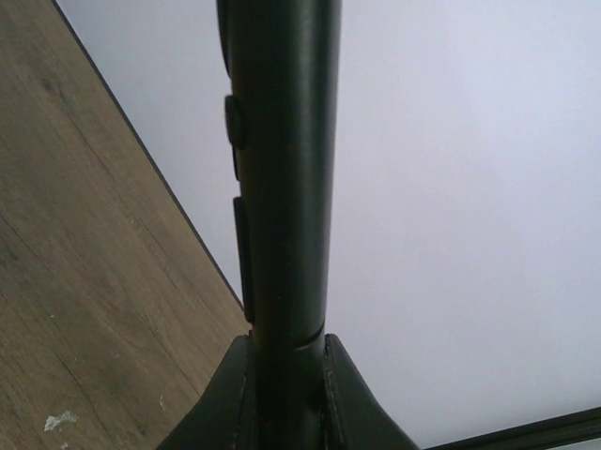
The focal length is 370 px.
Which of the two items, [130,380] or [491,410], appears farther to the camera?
[491,410]

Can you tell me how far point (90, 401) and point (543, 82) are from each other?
1.860 feet

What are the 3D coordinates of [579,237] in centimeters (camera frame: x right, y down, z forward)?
(38.9, 1.8, 50.2)

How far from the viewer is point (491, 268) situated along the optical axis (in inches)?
20.88

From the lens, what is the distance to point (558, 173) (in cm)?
47.4

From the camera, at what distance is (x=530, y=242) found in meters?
0.511

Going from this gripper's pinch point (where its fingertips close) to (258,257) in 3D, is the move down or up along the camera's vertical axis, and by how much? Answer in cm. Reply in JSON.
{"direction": "up", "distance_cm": 2.9}

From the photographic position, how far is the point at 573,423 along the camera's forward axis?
0.603m

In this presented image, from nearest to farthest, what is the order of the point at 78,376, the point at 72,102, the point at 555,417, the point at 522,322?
1. the point at 78,376
2. the point at 72,102
3. the point at 522,322
4. the point at 555,417

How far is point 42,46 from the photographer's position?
1.218 ft

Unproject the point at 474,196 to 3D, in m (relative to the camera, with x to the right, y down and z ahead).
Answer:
(0.238, -0.039, 0.494)

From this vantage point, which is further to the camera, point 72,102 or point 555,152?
point 555,152

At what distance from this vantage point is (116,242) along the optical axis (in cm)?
35.9

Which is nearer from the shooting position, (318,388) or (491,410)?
(318,388)

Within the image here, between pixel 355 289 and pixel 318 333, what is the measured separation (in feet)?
1.649

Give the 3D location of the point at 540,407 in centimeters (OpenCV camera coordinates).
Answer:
(40.9, 30.9, 61.3)

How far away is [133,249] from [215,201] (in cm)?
17.2

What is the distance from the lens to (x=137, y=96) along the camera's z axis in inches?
19.12

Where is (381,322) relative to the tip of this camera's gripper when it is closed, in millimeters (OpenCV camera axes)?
(130, 121, 485)

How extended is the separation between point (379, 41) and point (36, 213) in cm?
40.0

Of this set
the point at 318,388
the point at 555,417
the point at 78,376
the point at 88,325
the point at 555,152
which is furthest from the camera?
the point at 555,417

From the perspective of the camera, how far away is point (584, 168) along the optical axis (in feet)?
1.538

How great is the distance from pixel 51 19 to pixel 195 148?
0.681ft

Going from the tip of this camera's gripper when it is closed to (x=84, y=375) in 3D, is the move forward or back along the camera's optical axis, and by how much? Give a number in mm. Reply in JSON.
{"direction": "forward", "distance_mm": 176}

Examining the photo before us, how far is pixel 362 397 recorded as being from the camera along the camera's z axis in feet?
0.206

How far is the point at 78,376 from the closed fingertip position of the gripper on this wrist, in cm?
24.9

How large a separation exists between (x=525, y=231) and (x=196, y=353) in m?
0.460
